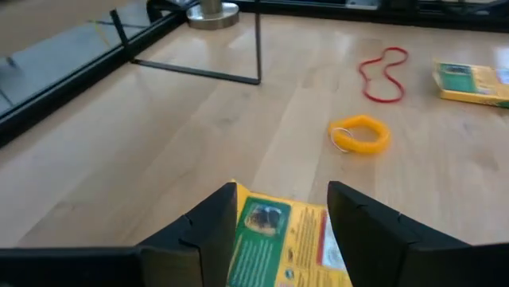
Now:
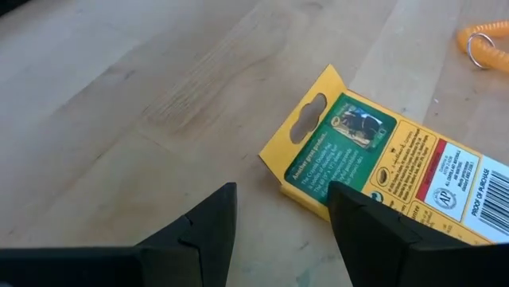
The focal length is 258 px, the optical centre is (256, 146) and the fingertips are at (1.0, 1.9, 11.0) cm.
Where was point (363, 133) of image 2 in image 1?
[269, 224]
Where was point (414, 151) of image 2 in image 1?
[308, 226]
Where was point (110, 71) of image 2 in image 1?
[57, 206]
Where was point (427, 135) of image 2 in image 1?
[313, 210]
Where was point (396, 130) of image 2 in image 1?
[291, 213]
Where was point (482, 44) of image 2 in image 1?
[342, 135]
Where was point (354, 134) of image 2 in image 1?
[263, 227]
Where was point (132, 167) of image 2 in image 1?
out of view
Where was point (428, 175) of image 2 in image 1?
[320, 242]
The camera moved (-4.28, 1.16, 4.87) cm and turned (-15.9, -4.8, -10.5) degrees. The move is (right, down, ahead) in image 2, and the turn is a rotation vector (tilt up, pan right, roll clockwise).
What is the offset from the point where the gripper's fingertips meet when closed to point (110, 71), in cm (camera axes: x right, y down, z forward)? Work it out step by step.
Match in image 1: (57, 206)
Lens distortion: small
Without the rotation = (57, 206) rotated by (15.9, 4.8, 10.5) degrees = (90, 100)
Shift in y = 100 − 71 = 29 px
Pixels from centre = 100 − 146 = -46 px
Depth = (focal length × move down − pixels from centre × move ahead) ÷ shift = (258 × 1.16 − (-46) × 4.87) ÷ 29 = (299.28 − (-224.02)) ÷ 29 = 523.3 ÷ 29 = 18.0 cm
Right of the camera = (x − centre x) × depth ÷ focal length = (110 − 256) × 18.0 ÷ 258 = -10.2 cm
Down from the camera = (y − centre y) × depth ÷ focal length = (71 − 146) × 18.0 ÷ 258 = -5.2 cm
Offset = (right, down, depth) − fingertips = (-10.2, -5.2, 18.0) − (1.0, 1.9, 11.0) = (-11.2, -7.1, 7.0) cm
Between the fingers? no
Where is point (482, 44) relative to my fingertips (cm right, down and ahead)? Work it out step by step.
Match in image 1: (342, 135)
Lens distortion: small
Without the rotation = (342, 135) rotated by (15.9, 4.8, 10.5) degrees = (379, 79)
Shift in x = 379 − 482 = -103 px
Pixels from centre = 379 − 256 = 123 px
Depth = (focal length × move right − pixels from centre × move ahead) ÷ shift = (258 × (-4.28) − 123 × 4.87) ÷ (-103) = (-1104.24 − 599.01) ÷ (-103) = -1703.25 ÷ (-103) = 16.5 cm
Right of the camera ≈ 14.6 cm
Down from the camera ≈ -6.6 cm
Offset = (right, down, depth) − fingertips = (14.6, -6.6, 16.5) − (1.0, 1.9, 11.0) = (13.6, -8.5, 5.5) cm
Between the fingers? no
